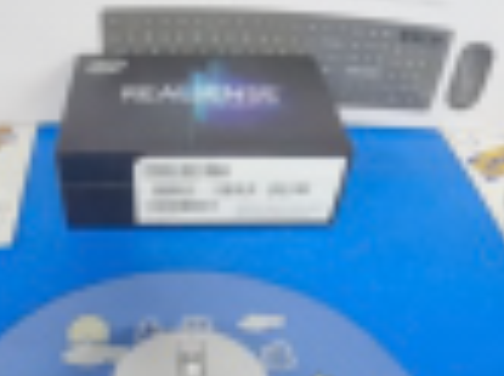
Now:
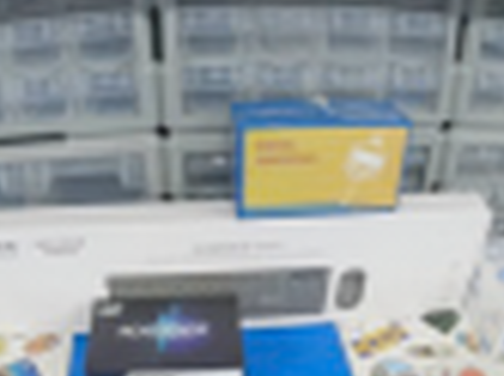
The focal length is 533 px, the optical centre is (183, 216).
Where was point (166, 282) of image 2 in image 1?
[203, 24]
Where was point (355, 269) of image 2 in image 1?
[481, 44]
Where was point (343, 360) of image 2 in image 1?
[464, 181]
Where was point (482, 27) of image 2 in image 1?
out of view
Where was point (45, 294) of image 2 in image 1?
out of view
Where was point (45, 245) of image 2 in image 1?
out of view
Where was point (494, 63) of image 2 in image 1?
out of view
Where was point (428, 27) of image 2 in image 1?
out of view
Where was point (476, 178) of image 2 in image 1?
out of view
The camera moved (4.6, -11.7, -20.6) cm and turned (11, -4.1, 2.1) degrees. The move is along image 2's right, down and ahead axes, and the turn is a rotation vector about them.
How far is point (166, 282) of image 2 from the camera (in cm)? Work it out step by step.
In image 1: (203, 24)
Lens distortion: too large to triangulate
Depth by eye ≈ 51.3 cm
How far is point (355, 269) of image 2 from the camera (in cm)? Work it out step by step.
In image 1: (481, 44)
Lens distortion: too large to triangulate
Depth by eye ≈ 50.5 cm
